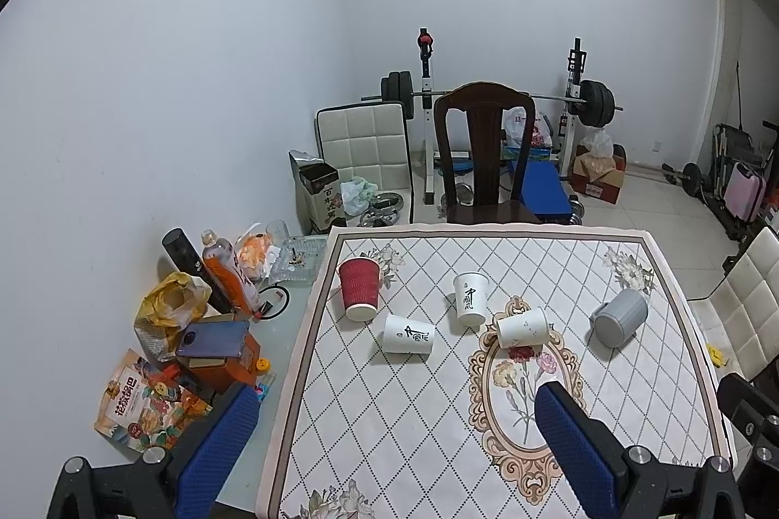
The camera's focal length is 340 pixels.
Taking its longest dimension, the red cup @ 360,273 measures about 13.2 centimetres.
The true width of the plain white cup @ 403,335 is 6.1 centimetres.
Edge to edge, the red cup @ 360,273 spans 7.4 centimetres.
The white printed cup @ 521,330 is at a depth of 56.4 centimetres.
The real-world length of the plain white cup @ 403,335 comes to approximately 9.0 centimetres.
